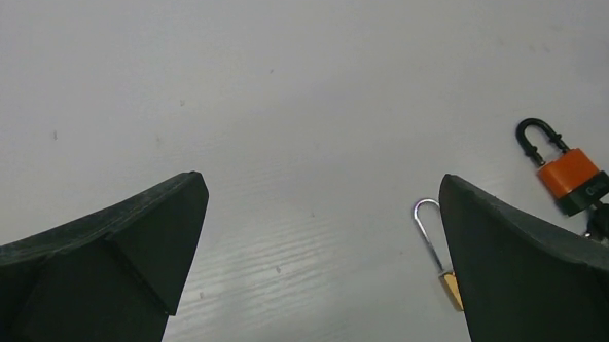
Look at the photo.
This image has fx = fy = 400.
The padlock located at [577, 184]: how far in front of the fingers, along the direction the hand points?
8.8 cm
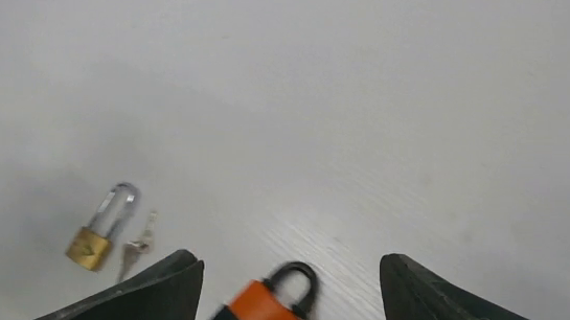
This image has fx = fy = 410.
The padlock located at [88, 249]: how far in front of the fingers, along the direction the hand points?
9.6 cm
